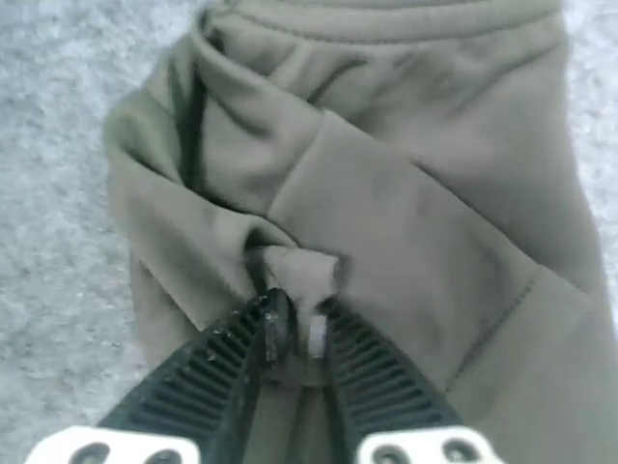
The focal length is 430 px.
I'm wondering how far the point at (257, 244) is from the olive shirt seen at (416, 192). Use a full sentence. distance from the olive shirt seen at (416, 192) to the point at (257, 244) is roughly 4.7cm
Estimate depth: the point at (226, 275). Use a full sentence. The camera depth at the point at (226, 275) is 11.7cm.
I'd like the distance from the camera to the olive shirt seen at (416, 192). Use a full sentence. The camera is separated from the olive shirt seen at (416, 192) by 12.3cm.
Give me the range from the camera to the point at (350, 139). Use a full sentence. The camera depth at the point at (350, 139) is 11.6cm.
